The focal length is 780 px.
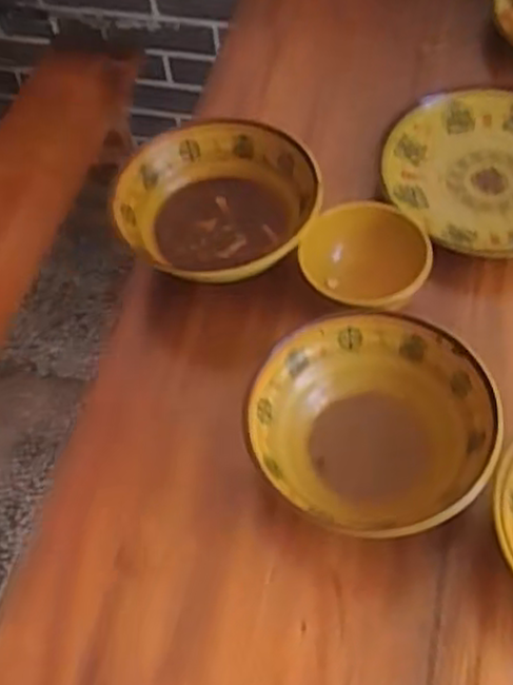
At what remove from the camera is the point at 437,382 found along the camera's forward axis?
1.979ft

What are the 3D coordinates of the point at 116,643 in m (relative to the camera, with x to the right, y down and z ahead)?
(-0.102, 0.219, 0.556)

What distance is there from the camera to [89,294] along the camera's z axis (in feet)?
5.865

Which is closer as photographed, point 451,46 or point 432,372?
point 432,372

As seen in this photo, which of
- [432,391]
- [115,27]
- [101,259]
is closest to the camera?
[432,391]

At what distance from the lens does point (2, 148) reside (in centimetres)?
136.4

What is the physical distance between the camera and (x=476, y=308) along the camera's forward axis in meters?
0.742

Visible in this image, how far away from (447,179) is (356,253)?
15.7 cm

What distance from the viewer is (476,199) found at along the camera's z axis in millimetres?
773

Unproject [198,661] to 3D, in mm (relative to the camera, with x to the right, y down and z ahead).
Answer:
(-42, 231, 548)

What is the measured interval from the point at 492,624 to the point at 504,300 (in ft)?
1.052

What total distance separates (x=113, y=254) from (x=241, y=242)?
1148 mm

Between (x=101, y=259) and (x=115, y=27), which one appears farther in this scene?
(x=101, y=259)

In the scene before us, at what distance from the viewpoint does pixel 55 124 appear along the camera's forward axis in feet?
4.560

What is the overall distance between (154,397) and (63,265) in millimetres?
1177

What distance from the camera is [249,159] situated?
2.509ft

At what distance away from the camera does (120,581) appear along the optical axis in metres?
0.583

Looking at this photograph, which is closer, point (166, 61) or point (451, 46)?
point (451, 46)

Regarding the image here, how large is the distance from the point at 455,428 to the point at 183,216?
330mm

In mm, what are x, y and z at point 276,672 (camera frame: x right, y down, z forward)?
(14, 238, 542)

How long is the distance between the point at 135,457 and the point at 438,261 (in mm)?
331

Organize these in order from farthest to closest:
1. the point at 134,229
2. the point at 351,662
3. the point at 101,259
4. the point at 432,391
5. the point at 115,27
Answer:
1. the point at 101,259
2. the point at 115,27
3. the point at 134,229
4. the point at 432,391
5. the point at 351,662

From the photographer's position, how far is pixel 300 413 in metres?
0.611
